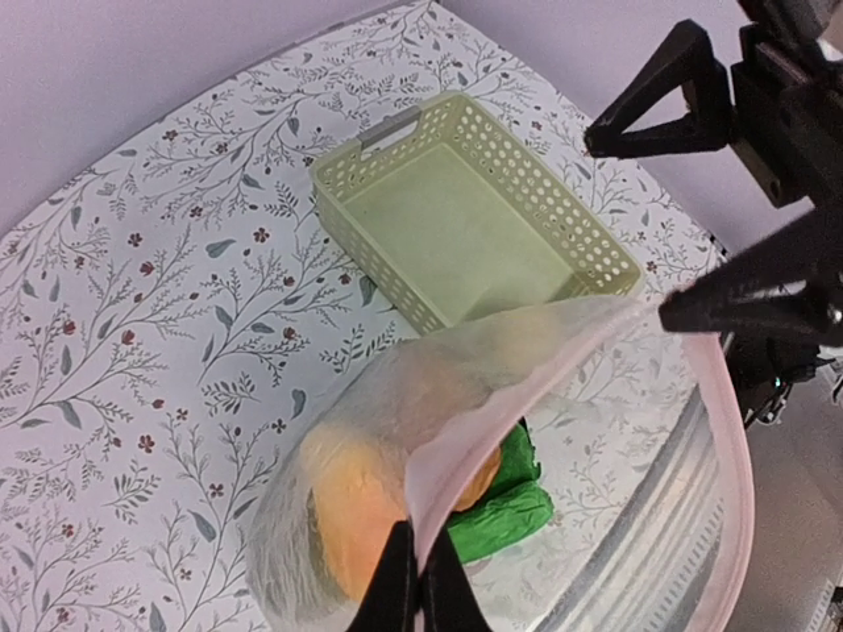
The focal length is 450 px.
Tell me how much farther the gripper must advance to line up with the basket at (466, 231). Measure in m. About 0.415m, forward only.
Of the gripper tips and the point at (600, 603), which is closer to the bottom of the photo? The point at (600, 603) is closer to the bottom edge than the gripper tips.
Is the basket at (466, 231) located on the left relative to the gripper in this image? no
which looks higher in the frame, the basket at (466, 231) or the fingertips The basket at (466, 231) is higher in the frame.
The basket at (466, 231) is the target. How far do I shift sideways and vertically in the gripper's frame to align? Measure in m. Go 0.053m to the right and 0.043m down.
